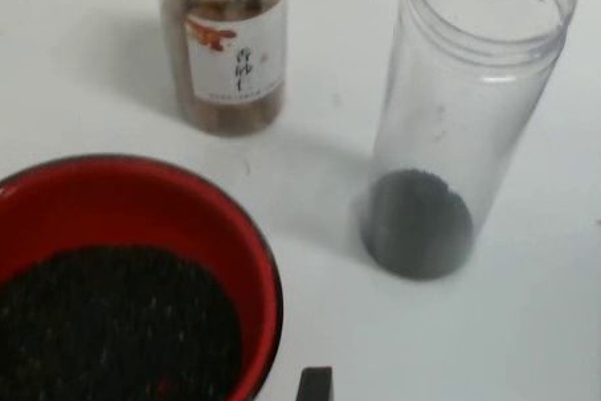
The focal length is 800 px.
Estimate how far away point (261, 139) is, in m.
0.46
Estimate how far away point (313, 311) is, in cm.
41.6
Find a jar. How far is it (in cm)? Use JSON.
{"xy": [224, 28], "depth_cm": 38.1}
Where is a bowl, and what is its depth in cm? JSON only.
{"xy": [103, 200], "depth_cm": 38.3}
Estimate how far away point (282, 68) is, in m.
0.43
